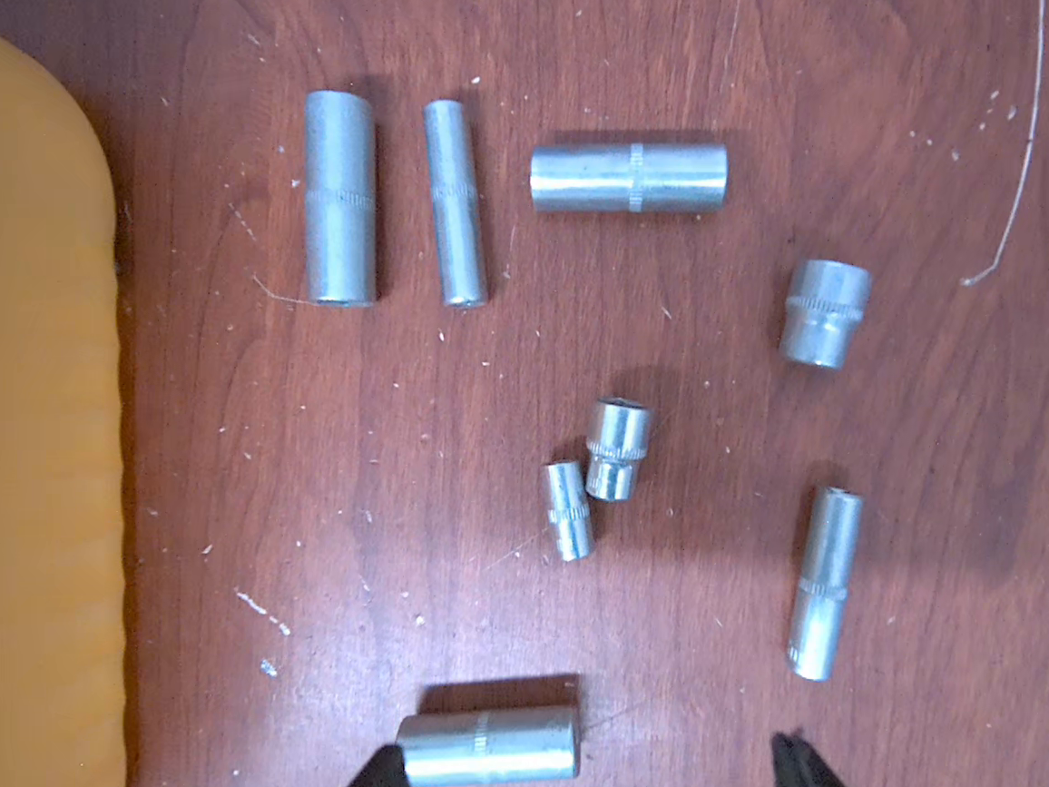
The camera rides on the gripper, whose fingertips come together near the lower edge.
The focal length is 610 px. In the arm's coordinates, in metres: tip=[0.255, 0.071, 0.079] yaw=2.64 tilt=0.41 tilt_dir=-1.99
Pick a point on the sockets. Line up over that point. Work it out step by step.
Sockets: at (628, 178)
Going straight down, the gripper lands at: (618, 622)
Gap right in the picture: about 0.001 m
Gap up in the picture: about 0.106 m
Picture right, in the arm's axes = (cos(yaw), sin(yaw)) = (cos(2.64), sin(2.64)) = (-0.877, 0.481)
Picture up, in the arm's axes = (-sin(yaw), cos(yaw)) = (-0.481, -0.877)
Move = gap right * picture right + gap up * picture up = 0.001 * (-0.877, 0.481) + 0.106 * (-0.481, -0.877) = (-0.052, -0.092) m
Target = tip + move = (0.255, 0.071) + (-0.052, -0.092) = (0.203, -0.021) m
Distance to move = sqrt((-0.052)^2 + (-0.092)^2) = 0.106 m
Already lined up (within 0.02 m)? 0.106 >= 0.02, so no
